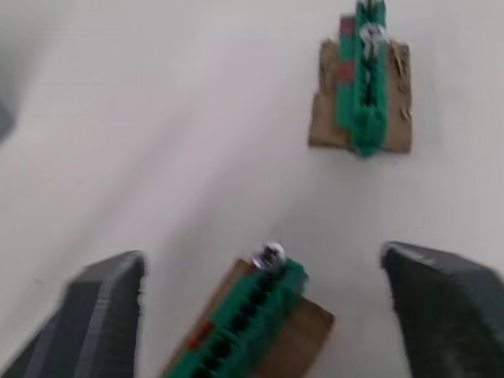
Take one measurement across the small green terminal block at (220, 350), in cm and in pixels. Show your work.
True size ≈ 1.4 cm
Edge pixels: (197, 334), (251, 372)
Size in pixels = √((251 - 197)² + (372 - 334)²) = 66 px
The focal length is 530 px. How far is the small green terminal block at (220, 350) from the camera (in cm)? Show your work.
Distance from the camera = focal length × true size / size in pixels = 530 × 1.4 / 66 = 11.2 cm
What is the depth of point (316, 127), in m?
0.146
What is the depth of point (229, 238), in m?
0.135
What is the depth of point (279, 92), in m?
0.159
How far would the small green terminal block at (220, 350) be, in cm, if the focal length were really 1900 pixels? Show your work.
Distance from the camera = focal length × true size / size in pixels = 1900 × 1.4 / 66 = 40.3 cm
